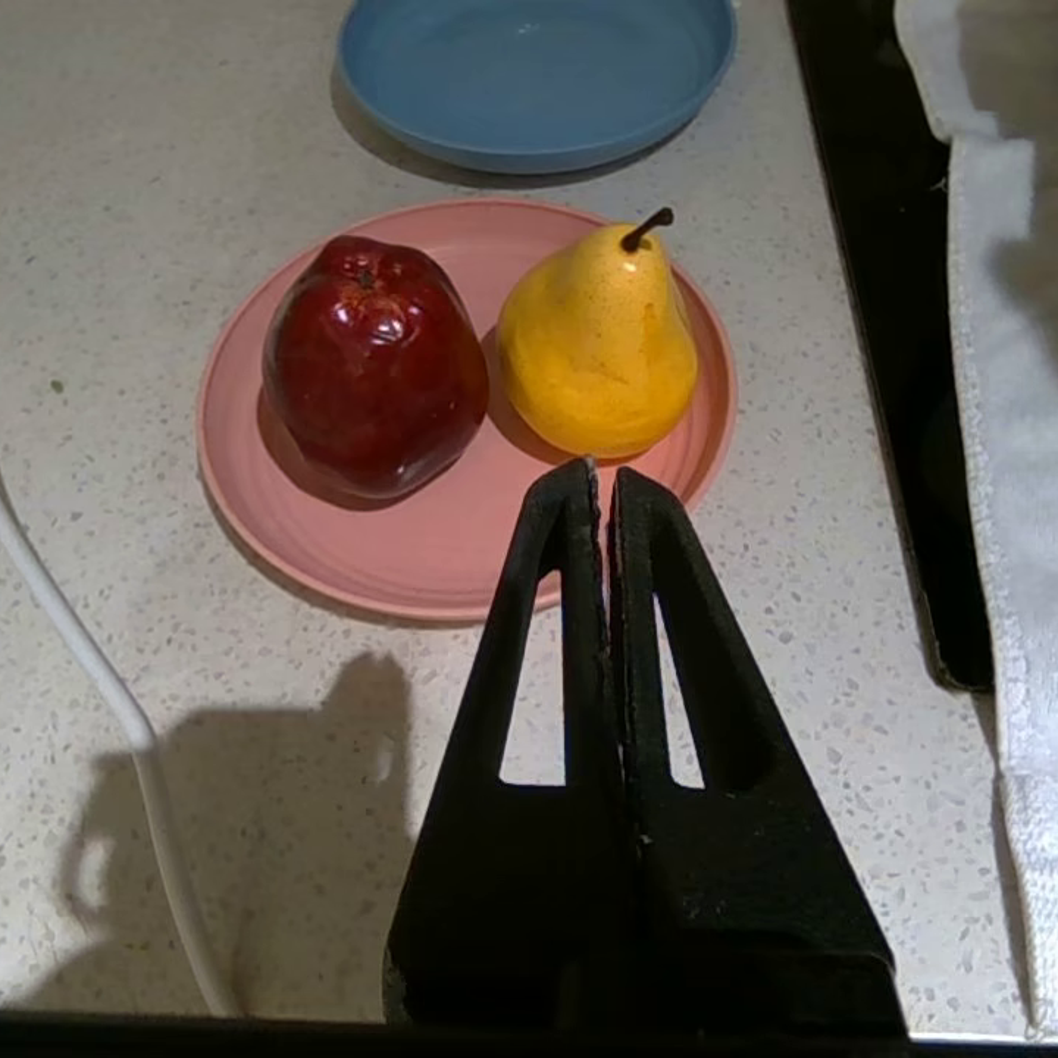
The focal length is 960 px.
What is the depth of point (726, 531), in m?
0.338
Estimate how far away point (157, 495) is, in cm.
35.3
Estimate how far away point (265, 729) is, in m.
0.304
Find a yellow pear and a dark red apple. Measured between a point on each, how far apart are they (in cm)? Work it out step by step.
Yellow pear: pixel (595, 328), depth ≈ 29.4 cm
Dark red apple: pixel (373, 376), depth ≈ 28.3 cm
Gap in the image plane ≈ 6.9 cm
Depth gap = 29.4 - 28.3 = 1.1 cm
Straight-line distance = √(gap in the image plane² + depth gap²) = √(6.9² + 1.1²) = 7.0 cm
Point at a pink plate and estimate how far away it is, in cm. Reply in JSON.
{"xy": [400, 560], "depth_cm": 32.8}
